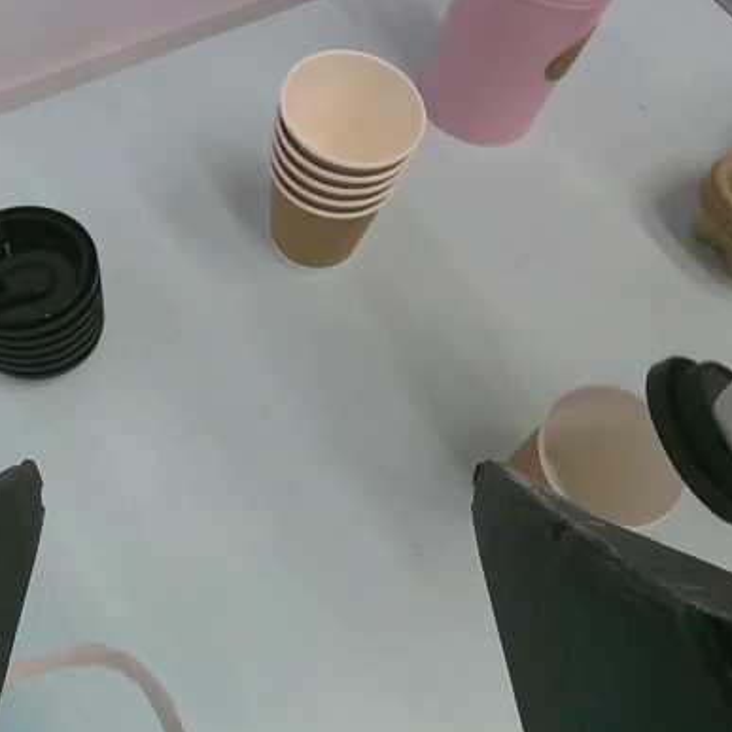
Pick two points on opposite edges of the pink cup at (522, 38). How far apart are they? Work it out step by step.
Physical size ≈ 10.0 cm
Edge pixels: (448, 9), (573, 59)
Size in pixels = sqrt((573 - 448)^2 + (59 - 9)^2) = 135 px
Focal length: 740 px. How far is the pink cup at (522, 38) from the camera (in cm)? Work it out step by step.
Distance from the camera = focal length * physical size / size in pixels = 740 * 10.0 / 135 = 54.8 cm
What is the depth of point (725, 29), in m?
0.712
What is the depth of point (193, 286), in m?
0.531
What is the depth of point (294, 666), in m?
0.440
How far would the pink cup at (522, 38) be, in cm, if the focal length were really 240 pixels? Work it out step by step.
Distance from the camera = focal length * physical size / size in pixels = 240 * 10.0 / 135 = 17.8 cm
